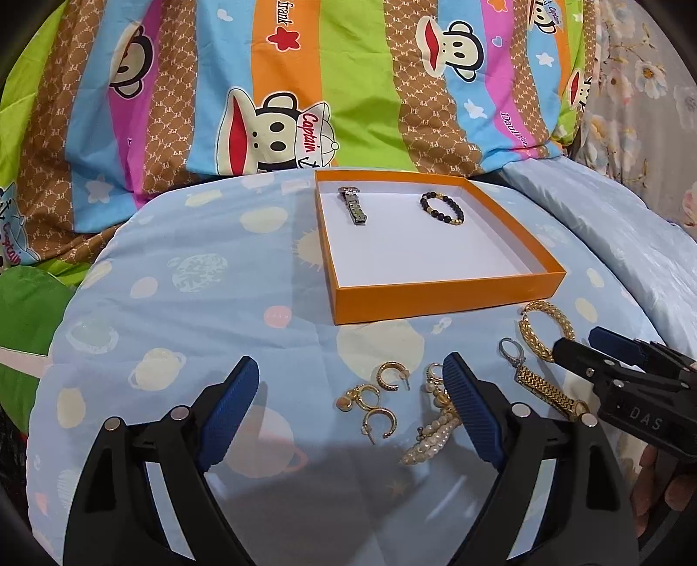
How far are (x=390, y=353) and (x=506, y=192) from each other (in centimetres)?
40.9

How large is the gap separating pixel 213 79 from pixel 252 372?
19.29 inches

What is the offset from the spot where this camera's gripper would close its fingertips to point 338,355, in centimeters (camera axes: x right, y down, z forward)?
(-0.6, 0.9, 2.4)

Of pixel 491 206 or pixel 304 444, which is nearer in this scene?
pixel 304 444

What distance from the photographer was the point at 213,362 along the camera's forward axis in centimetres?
14.3

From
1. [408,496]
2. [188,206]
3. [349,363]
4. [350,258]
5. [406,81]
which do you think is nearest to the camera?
[408,496]

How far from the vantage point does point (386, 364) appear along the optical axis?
0.15 meters

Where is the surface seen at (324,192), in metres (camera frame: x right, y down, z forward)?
(-0.029, -0.108, 0.309)

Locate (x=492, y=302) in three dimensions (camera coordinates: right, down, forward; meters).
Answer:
(0.110, 0.015, 0.183)

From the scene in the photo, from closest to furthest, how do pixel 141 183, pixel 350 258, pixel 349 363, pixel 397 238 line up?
pixel 349 363
pixel 350 258
pixel 397 238
pixel 141 183

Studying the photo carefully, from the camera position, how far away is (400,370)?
14.8 centimetres

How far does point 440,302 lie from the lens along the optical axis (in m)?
0.17

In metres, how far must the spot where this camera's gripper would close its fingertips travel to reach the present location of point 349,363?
0.02

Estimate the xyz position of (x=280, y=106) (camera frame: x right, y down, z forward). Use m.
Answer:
(-0.116, -0.300, 0.378)

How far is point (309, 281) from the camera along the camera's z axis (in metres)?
0.20

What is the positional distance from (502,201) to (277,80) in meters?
0.43

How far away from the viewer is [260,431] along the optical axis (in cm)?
11.7

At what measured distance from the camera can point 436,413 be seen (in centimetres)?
13.0

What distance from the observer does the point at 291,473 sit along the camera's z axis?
102 millimetres

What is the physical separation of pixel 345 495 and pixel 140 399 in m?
0.13

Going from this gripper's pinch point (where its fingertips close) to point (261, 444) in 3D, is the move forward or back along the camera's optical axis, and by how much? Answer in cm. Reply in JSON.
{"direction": "back", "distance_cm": 1.9}

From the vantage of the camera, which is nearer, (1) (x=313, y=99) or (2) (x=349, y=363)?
(2) (x=349, y=363)

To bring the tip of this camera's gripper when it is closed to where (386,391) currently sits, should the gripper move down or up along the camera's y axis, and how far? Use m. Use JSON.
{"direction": "down", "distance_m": 0.026}

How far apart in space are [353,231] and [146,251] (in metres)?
0.21

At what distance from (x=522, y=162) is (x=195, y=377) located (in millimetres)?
645

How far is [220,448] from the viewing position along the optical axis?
69 millimetres

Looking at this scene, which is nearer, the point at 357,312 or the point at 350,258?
the point at 357,312
